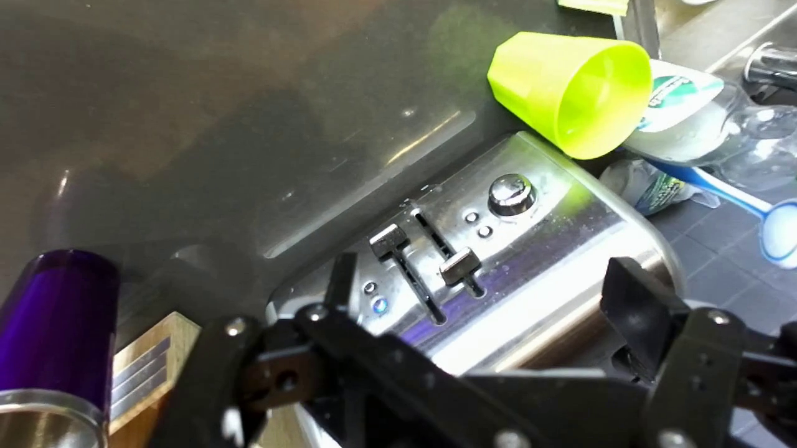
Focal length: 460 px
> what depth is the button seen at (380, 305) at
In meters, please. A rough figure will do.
~0.35 m
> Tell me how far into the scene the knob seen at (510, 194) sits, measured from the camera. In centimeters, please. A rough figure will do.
~35 cm
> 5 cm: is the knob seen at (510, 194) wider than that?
no
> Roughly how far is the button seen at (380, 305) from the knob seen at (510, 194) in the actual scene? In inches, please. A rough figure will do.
~5 in
